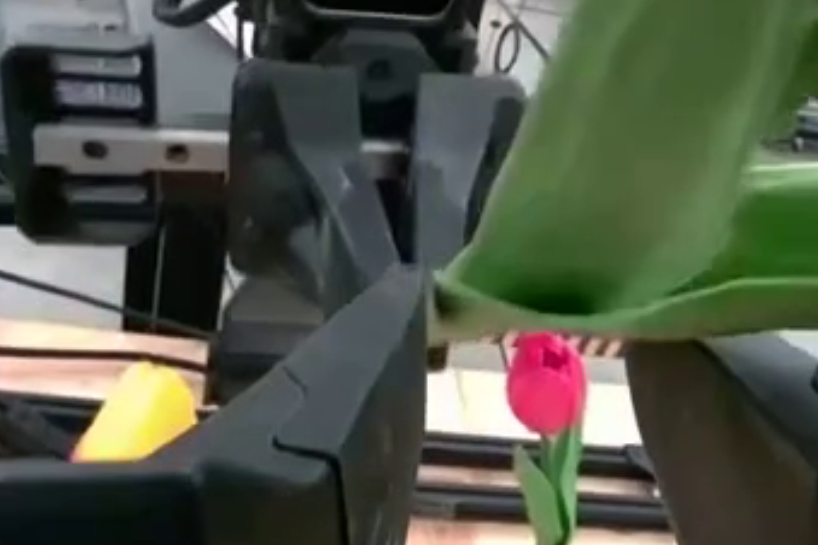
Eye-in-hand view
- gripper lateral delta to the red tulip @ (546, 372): Right: 1 inch.
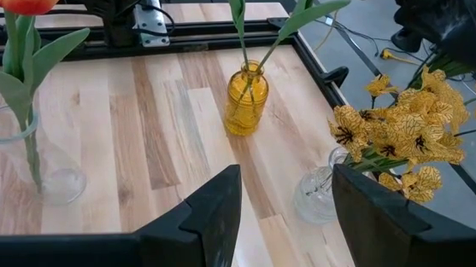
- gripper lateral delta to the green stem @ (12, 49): Left: 7 inches.
